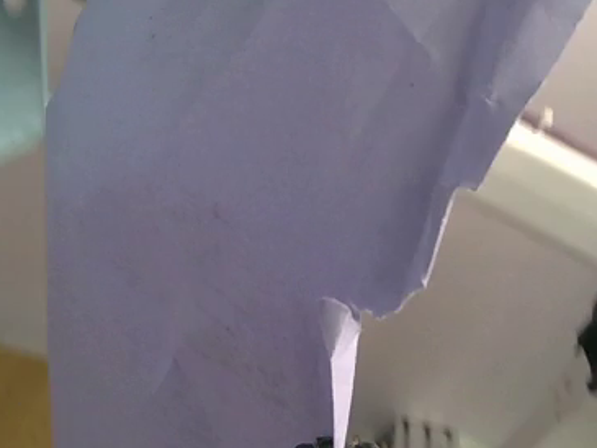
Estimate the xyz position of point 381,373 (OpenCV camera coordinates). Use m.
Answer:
(0.110, 0.197, 0.832)

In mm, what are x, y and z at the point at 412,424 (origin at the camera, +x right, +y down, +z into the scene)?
(158, 276, 863)

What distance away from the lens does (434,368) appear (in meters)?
0.820

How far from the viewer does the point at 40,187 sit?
802mm

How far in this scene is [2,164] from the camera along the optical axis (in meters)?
0.799

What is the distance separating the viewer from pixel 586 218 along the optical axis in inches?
14.86

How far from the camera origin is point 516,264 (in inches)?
29.44

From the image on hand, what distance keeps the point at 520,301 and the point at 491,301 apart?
0.036 m

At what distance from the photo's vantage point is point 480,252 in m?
0.747

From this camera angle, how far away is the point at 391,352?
0.817 m

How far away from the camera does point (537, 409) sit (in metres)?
0.476

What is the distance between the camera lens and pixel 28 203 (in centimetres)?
81.3

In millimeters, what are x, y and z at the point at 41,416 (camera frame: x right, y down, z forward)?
(-296, 223, 746)

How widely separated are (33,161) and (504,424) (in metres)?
0.690
